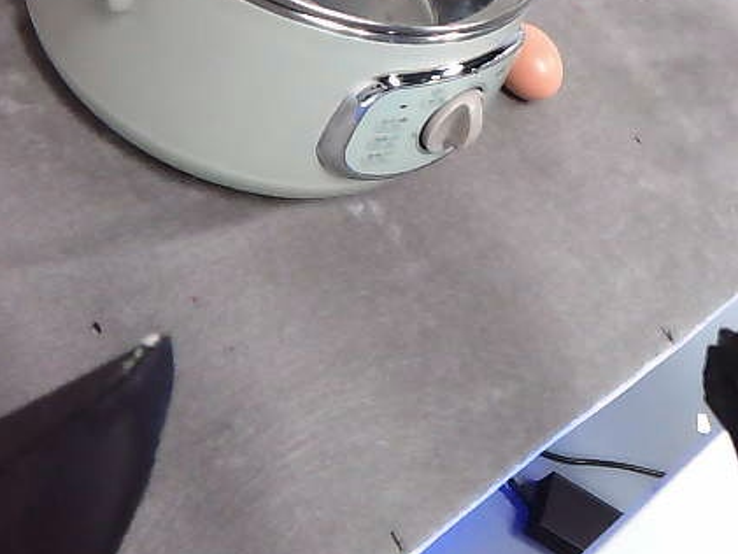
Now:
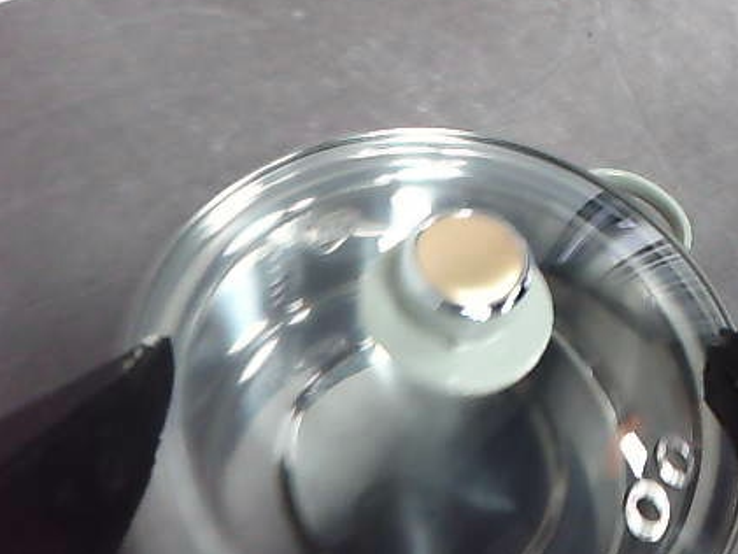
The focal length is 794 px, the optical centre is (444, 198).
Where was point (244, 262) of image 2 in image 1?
out of view
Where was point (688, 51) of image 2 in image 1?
out of view
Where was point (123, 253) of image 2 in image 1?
out of view
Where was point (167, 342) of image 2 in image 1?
on the gripper
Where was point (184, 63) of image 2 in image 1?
out of view
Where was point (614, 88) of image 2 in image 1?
out of view
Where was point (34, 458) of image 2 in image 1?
on the gripper
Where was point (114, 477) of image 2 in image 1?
on the gripper
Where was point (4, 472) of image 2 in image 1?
on the gripper
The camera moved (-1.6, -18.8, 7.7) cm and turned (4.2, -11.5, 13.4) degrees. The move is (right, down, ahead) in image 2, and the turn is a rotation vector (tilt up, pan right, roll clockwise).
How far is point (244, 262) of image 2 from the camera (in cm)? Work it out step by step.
Same point in image 1: out of view, so can't triangulate
Depth ≈ 34.2 cm
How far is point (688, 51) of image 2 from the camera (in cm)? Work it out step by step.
Same point in image 1: out of view, so can't triangulate
Depth ≈ 71.0 cm
